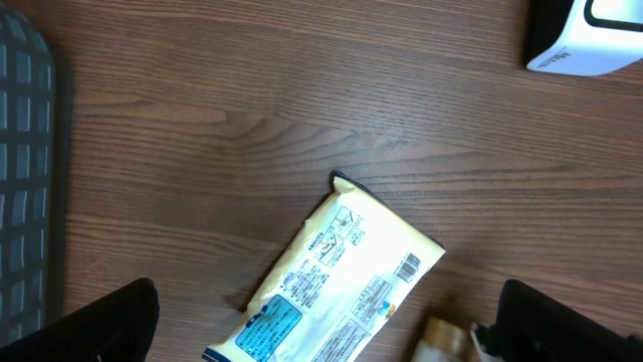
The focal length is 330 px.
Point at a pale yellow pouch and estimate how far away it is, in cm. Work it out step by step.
Position in the image: (358, 256)
Opposite edges: (274, 266), (371, 338)
Size in the image = √((371 − 274)² + (338 − 266)²) = 121 px
Physical size ≈ 11.4 cm
Distance = focal length × physical size / size in the image = 330 × 11.4 / 121 = 31.1 cm
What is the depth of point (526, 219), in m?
0.353
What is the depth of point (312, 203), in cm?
33.9
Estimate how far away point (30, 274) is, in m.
0.267
